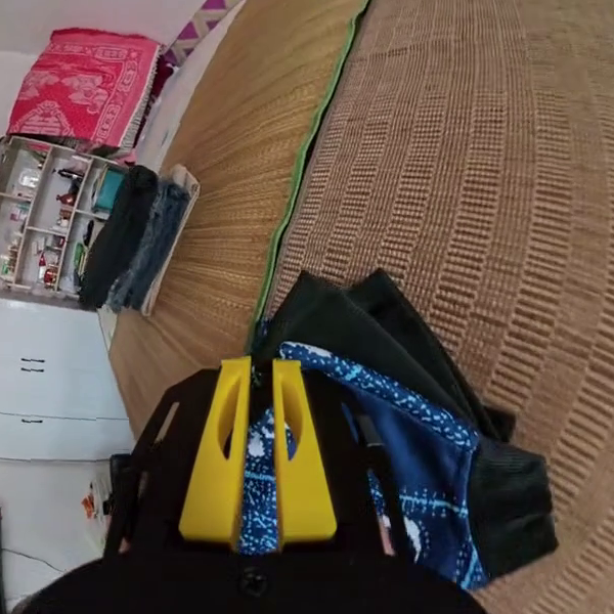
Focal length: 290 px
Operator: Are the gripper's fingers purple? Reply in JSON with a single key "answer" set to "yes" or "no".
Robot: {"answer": "no"}
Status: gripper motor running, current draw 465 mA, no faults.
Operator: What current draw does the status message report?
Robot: 465 mA
Operator: I want to know how far the spot at pixel 119,140 is from the camera. I need it in m.
Robot: 2.21 metres
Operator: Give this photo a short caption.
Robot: Gripper over folded clothing on woven mats
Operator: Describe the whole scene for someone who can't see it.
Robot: A gripper with yellow fingers reaches toward a blue and black patterned garment lying on a brown woven mat. To the left there is a stack of dark folded clothes, a white shelf unit holding small items, and a bright pink patterned cloth. Below the shelves are white cabinet fronts with dark handles.
Operator: Give me the range from the camera to the small shelf near 41,218. I need it in m.
Robot: 2.25 metres
